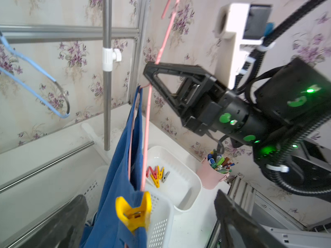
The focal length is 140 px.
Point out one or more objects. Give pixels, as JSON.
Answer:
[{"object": "glossy yellow clothespin", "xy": [132, 212]}]

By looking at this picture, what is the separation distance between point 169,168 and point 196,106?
0.473 metres

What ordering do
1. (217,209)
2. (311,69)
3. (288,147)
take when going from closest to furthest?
1. (217,209)
2. (311,69)
3. (288,147)

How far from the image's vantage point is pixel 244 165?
676 mm

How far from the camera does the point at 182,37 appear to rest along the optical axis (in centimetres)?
61.7

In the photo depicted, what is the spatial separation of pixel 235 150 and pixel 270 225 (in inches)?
11.12

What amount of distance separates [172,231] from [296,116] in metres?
0.456

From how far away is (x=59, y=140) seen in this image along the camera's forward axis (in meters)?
0.562

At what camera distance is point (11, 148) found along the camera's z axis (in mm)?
502

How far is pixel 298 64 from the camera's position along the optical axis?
0.176 metres

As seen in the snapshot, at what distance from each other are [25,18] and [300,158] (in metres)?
0.708

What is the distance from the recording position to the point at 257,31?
0.538 ft

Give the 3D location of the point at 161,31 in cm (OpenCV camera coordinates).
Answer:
(-2.3, -41.0, 65.7)

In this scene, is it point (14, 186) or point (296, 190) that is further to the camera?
point (14, 186)

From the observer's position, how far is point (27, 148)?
49.7cm

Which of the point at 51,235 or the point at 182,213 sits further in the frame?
the point at 182,213

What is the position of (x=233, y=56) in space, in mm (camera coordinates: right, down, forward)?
(79, -76, 173)

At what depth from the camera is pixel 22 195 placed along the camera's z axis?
39.3 centimetres
